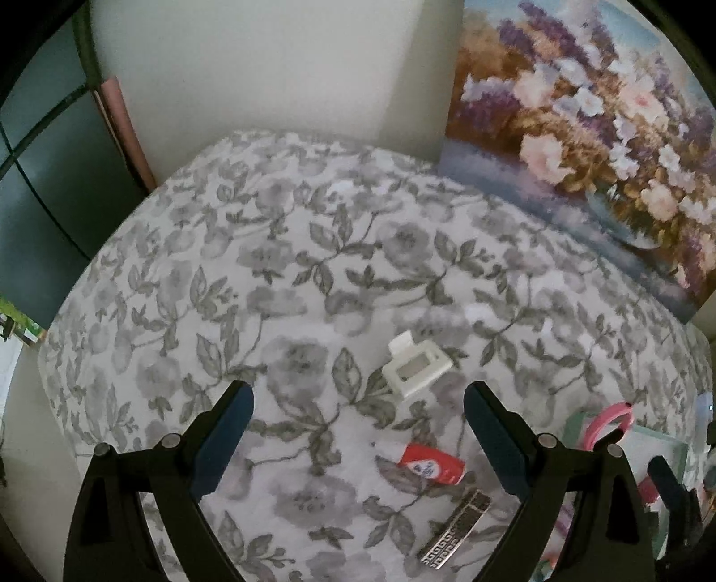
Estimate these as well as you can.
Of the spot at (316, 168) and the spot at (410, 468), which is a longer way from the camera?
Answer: The spot at (316, 168).
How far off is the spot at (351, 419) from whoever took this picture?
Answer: Approx. 0.221m.
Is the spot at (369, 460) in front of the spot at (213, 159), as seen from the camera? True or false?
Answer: True.
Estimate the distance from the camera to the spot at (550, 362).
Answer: Approx. 0.232m.
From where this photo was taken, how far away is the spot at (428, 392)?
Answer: Approx. 0.230m.
